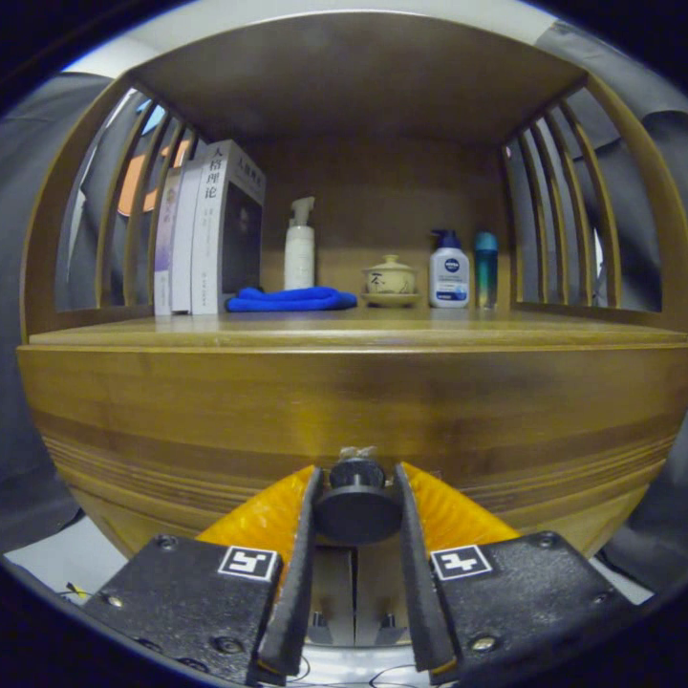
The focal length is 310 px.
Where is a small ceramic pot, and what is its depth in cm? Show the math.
Position in the image: (389, 278)
Endpoints: (364, 274), (415, 274)
Apparent size = 415 - 364 = 51 px
Physical size ≈ 6.9 cm
Distance = focal length · physical size / apparent size = 310 · 6.9 / 51 = 41.9 cm
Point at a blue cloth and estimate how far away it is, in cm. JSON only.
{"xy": [317, 297], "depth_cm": 34.1}
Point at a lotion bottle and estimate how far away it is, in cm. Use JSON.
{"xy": [300, 235], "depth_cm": 41.7}
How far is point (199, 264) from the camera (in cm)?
31.3
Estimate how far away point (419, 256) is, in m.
0.47
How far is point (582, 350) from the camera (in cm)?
13.1
